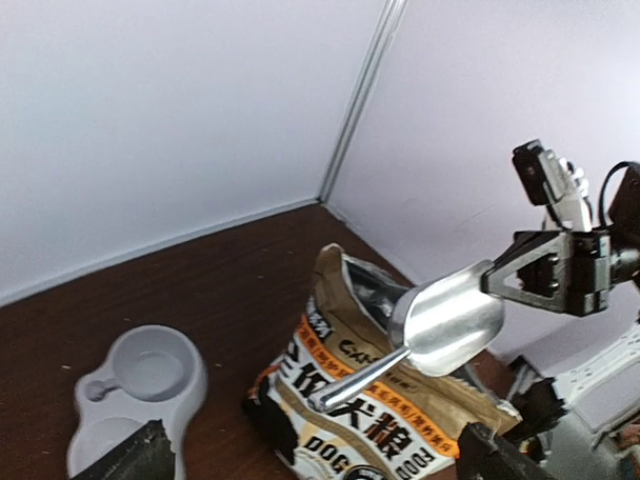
Q1. How far does the hand have to reach forward to get level with the scoop seen at (445,321)?
A1. 11.5 cm forward.

Q2. By how much, and which way, is the scoop seen at (445,321) off to the side of the gripper?
A2. It comes to 8.2 cm right.

